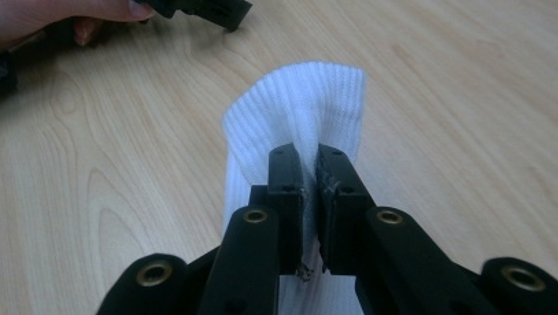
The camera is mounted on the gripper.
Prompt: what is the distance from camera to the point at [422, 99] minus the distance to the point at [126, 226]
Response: 3.3 cm

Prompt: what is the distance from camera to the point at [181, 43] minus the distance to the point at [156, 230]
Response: 6.6 cm

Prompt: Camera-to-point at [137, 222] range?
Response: 16.7 cm

